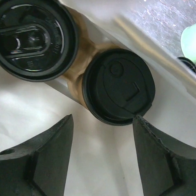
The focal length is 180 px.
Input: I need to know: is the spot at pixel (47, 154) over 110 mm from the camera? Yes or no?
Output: No.
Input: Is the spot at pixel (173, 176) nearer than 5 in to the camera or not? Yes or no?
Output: Yes.
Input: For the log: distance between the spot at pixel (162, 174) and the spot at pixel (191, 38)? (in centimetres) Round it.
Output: 43 cm.
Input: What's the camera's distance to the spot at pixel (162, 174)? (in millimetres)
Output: 73 mm.
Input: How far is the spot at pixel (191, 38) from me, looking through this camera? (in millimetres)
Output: 409 mm.
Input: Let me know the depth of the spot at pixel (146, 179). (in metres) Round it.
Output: 0.10 m.
